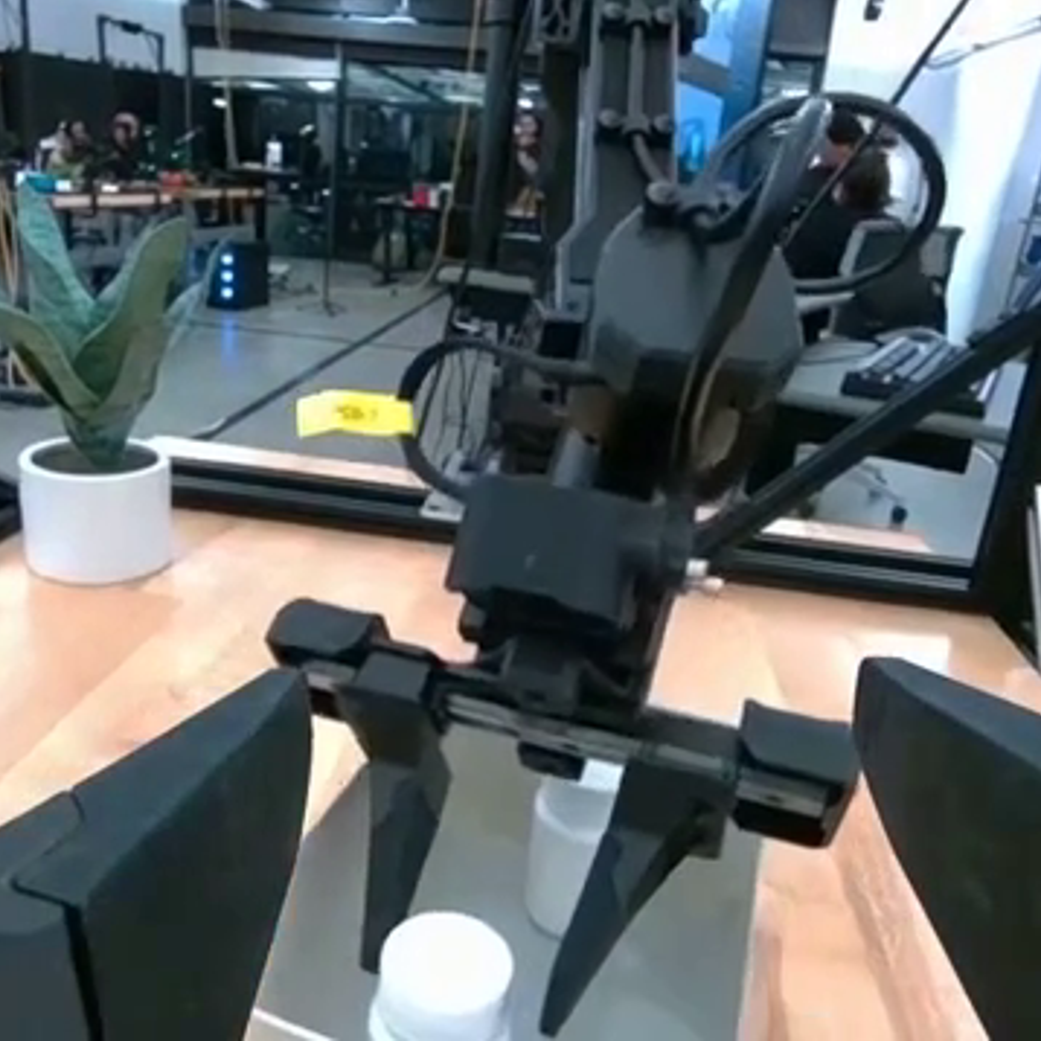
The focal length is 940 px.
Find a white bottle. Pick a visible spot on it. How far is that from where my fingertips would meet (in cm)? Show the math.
Where the fingertips would meet: pixel (577, 691), depth ≈ 11.0 cm
White bottle: pixel (446, 963), depth ≈ 25.2 cm
Forward = object depth - fingertip depth = 25.2 - 11.0 = 14.2 cm
Right of the fingertips ≈ -2.2 cm
Down from the fingertips ≈ 9.8 cm
Straight-line distance = √(forward² + right² + down²) = √(14.2² + (-2.2)² + 9.8²) = 17.4 cm
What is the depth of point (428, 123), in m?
4.87
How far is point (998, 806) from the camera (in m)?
0.08
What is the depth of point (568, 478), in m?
0.30
